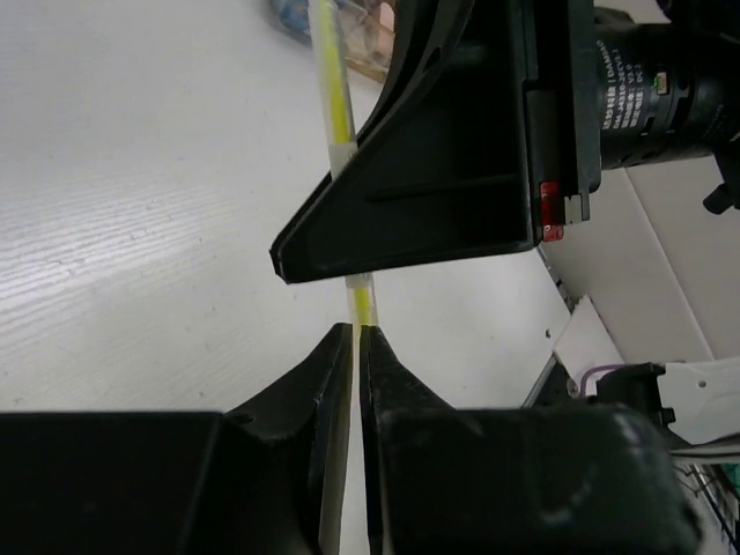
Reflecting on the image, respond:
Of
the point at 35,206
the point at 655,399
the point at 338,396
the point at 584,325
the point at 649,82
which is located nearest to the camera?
the point at 338,396

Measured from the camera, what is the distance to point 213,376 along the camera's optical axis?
0.291 m

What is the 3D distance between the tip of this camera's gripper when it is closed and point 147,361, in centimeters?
17.7

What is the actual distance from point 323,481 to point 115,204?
0.272 meters

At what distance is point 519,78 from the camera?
0.440ft

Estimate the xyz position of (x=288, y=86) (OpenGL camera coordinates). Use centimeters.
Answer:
(-8.1, 18.9, -43.0)

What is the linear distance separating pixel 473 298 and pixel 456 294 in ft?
0.105

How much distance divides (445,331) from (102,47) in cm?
37.6

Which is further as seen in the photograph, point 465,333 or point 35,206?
point 465,333

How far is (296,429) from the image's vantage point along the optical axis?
0.208ft

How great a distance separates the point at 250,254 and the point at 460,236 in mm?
228

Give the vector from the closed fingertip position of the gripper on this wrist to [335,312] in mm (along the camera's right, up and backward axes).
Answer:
(-25, -8, -230)

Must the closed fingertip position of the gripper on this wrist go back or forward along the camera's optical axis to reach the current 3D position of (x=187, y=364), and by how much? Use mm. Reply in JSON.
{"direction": "forward", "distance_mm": 133}

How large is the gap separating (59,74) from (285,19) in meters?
0.230

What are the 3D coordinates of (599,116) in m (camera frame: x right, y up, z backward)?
(0.077, 0.057, -0.152)

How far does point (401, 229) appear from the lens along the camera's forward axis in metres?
0.144

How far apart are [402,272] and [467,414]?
0.422 m

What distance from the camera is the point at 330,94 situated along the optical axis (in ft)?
0.461

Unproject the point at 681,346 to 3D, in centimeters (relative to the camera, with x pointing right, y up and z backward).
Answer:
(47.7, -9.6, -69.3)

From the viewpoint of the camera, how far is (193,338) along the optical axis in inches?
11.46

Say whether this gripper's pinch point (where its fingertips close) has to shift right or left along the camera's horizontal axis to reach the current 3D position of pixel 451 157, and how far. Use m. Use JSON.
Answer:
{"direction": "right", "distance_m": 0.031}

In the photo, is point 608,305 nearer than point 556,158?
No

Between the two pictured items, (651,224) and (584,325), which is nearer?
(651,224)

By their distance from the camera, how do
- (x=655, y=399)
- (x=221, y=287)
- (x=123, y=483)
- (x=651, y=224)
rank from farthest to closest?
(x=651, y=224)
(x=655, y=399)
(x=221, y=287)
(x=123, y=483)

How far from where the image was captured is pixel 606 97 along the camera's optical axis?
15.1cm

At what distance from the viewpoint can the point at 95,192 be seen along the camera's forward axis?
27.8 cm

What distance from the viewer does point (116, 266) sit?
27.3 centimetres
